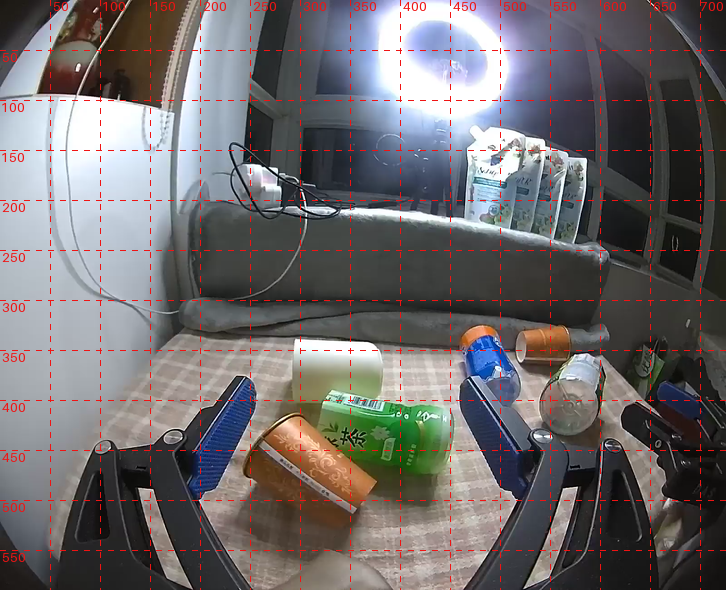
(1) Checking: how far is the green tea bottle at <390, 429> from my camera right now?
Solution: 21.7 cm
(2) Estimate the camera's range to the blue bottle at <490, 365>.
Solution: 29.9 cm
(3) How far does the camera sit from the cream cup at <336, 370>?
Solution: 28.5 cm
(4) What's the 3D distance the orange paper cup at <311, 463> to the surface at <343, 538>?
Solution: 7.7 cm
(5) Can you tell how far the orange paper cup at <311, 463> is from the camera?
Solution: 16.9 cm
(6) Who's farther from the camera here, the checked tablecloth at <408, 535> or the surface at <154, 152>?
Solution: the surface at <154, 152>
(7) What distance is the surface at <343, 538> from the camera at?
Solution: 16.1 cm
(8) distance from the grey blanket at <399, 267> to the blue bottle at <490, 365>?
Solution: 21.5 cm
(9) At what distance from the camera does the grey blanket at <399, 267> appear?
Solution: 44.5 cm
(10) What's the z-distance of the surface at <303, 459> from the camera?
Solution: 17.0 cm
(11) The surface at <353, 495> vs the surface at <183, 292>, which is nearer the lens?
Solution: the surface at <353, 495>
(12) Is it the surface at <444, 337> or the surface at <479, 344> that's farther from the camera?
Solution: the surface at <444, 337>
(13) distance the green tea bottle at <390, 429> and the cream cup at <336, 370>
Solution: 9.2 cm
